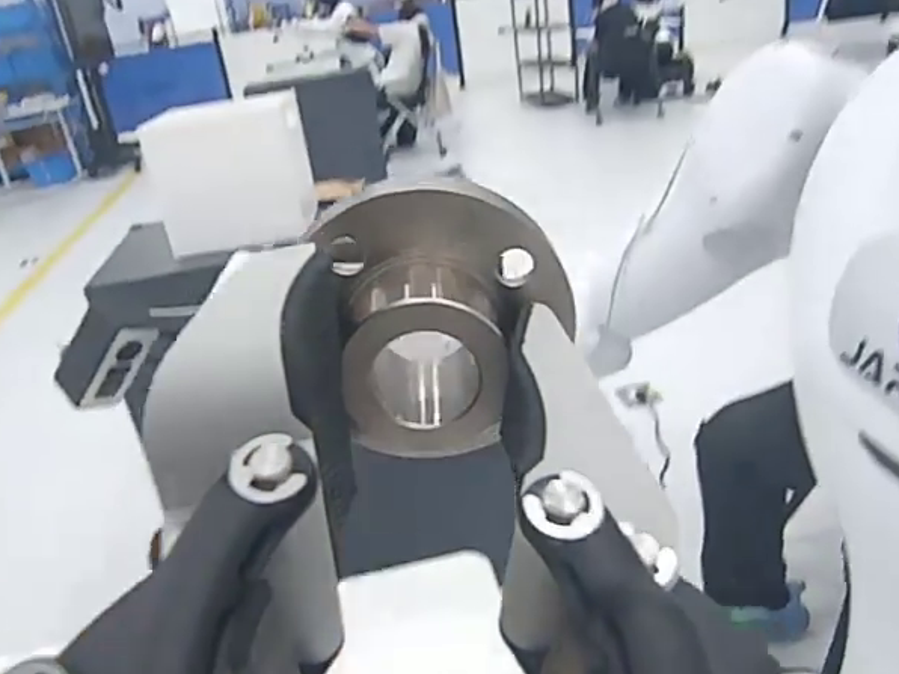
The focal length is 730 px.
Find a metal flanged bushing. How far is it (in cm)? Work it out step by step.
Position in the image: (438, 269)
Opposite edges: (428, 181), (476, 448)
Size in the image = √((476 − 428)² + (448 − 181)²) = 271 px
Real size ≈ 5.1 cm
Depth = focal length × real size ÷ size in the image = 730 × 5.1 ÷ 271 = 13.7 cm
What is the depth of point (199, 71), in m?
6.853
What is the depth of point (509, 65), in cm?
712.1
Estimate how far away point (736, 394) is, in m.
2.290
